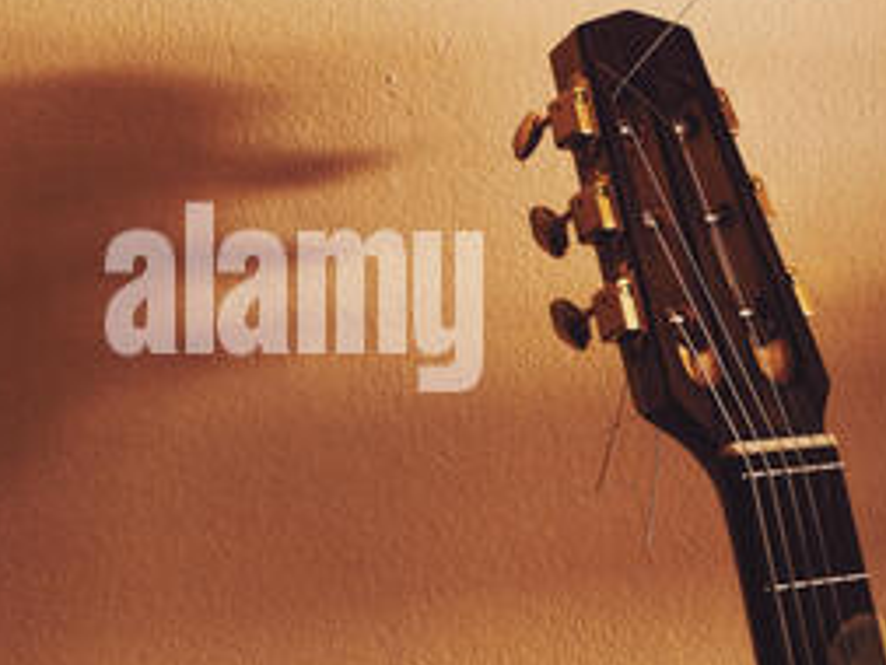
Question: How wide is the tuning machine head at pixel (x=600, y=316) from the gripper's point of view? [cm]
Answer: 2.0

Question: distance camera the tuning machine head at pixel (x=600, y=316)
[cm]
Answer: 50.5

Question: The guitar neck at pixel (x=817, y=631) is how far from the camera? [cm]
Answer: 49.7

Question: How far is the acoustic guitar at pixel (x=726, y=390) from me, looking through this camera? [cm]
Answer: 50.8

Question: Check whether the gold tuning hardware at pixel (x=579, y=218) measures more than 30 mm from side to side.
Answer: No.

